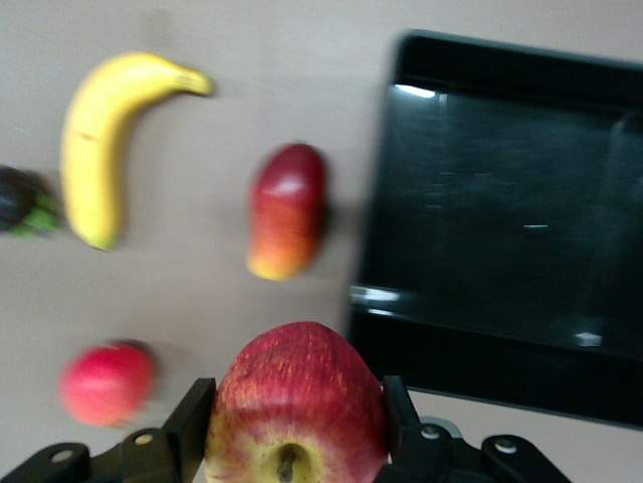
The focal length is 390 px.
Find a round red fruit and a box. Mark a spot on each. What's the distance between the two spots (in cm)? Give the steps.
Round red fruit: at (105, 382), depth ≈ 36.0 cm
Box: at (482, 357), depth ≈ 34.3 cm
Gap across the image ≈ 34.5 cm
Depth gap = 36.0 − 34.3 = 1.7 cm
Total distance = √(gap across the image² + depth gap²) = √(34.5² + 1.7²) = 34.5 cm
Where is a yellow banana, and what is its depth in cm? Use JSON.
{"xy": [99, 141], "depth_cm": 32.8}
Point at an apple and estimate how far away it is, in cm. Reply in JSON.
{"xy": [296, 413], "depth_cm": 12.7}
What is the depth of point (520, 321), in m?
0.38
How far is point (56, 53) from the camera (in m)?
0.34
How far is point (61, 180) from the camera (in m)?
0.37
